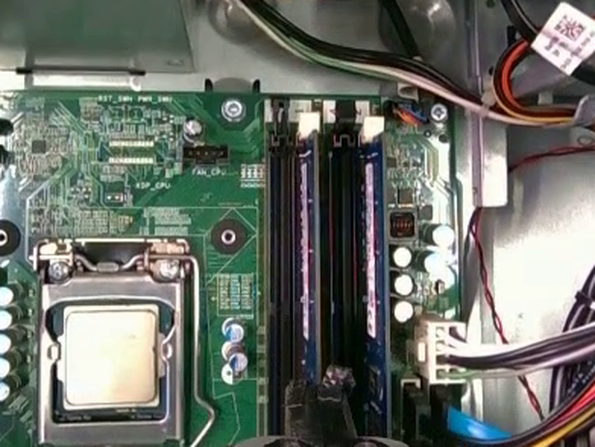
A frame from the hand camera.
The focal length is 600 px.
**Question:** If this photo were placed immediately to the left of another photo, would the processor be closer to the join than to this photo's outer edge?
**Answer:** no

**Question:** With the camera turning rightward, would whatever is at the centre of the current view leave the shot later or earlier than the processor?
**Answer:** later

